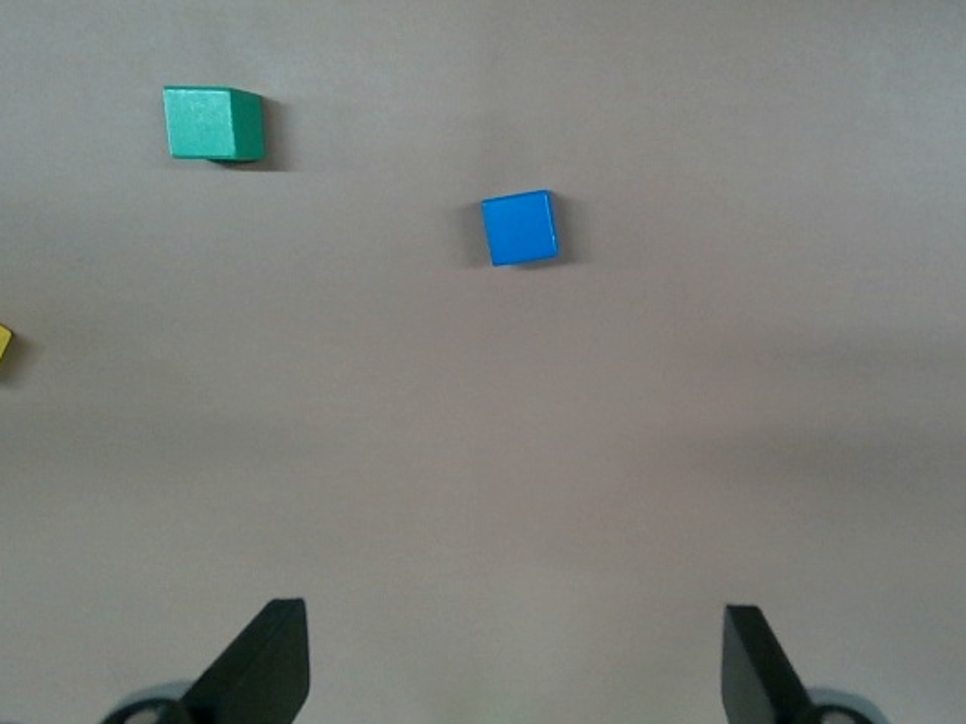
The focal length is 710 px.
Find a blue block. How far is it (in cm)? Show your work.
Position in the image: (518, 222)
Endpoints: (514, 196), (527, 262)
Size in the image = sqrt((527 - 514)^2 + (262 - 196)^2) = 67 px
True size ≈ 4.9 cm
Distance = focal length * true size / size in the image = 710 * 4.9 / 67 = 51.9 cm
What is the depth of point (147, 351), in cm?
59.7
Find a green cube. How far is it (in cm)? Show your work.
Position in the image: (213, 121)
Endpoints: (214, 88), (214, 159)
Size in the image = 159 - 88 = 71 px
True size ≈ 4.9 cm
Distance = focal length * true size / size in the image = 710 * 4.9 / 71 = 49.0 cm
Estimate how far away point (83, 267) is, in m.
0.580
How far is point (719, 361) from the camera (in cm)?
59.7
